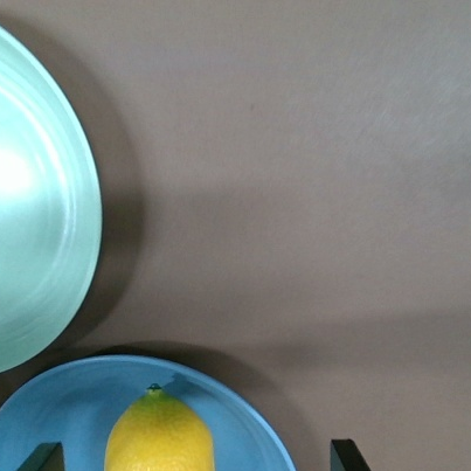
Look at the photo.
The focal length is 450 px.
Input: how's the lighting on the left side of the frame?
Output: Bright glare, with soft shadows nearby.
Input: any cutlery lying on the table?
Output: No, there's no cutlery in view.
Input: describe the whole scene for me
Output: A pale mint-green round dish is cut off by the left edge, and a blue plate holding a yellow lemon is cut off by the bottom edge. Both sit on a plain brownish-grey surface that is otherwise empty. Two dark gripper fingertips show at the bottom of the frame.
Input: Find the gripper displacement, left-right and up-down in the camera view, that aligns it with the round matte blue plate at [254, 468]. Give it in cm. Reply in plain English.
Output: The sideways and vertical offset from the gripper's axis to the round matte blue plate at [254, 468] is 2.6 cm to the right and 5.8 cm down.
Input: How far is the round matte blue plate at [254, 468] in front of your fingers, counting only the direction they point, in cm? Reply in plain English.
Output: Moving straight along its axis, the tool tip reaches the level of the round matte blue plate at [254, 468] after 9.0 cm.
